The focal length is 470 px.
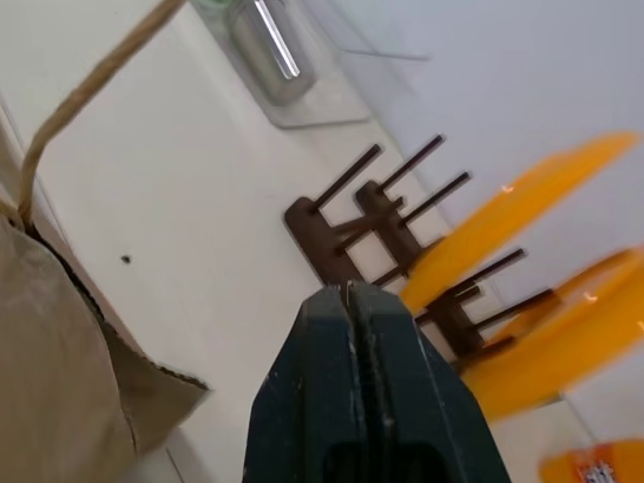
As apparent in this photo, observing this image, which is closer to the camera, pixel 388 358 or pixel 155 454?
pixel 388 358

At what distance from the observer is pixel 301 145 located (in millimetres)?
421

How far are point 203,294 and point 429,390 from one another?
22.7 centimetres

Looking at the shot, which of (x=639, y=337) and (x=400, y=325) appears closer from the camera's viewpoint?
(x=400, y=325)

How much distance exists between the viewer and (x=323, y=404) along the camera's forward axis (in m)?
0.06

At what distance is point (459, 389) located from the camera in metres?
0.07

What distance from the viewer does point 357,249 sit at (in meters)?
0.39

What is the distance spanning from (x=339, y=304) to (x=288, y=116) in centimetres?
36.6

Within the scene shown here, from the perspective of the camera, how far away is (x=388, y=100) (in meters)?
0.54

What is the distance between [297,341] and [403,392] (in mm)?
19

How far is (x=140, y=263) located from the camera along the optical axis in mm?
258

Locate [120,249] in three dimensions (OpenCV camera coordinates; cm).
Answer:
(-11.2, 0.5, 25.4)

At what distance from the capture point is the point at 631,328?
229mm

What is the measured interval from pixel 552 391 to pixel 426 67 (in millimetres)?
381

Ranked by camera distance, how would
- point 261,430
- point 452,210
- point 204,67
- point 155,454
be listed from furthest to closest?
point 452,210, point 204,67, point 155,454, point 261,430

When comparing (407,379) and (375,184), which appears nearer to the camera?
(407,379)

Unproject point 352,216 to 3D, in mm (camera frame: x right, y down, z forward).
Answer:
(26, -22, 413)

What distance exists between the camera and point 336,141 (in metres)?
0.47

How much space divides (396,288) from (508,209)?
15.6 cm

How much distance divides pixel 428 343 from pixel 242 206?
0.900ft

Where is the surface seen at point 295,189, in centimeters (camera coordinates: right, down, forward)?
(-2.2, -4.2, 38.3)

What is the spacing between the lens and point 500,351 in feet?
0.93

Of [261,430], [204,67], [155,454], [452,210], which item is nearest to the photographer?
[261,430]
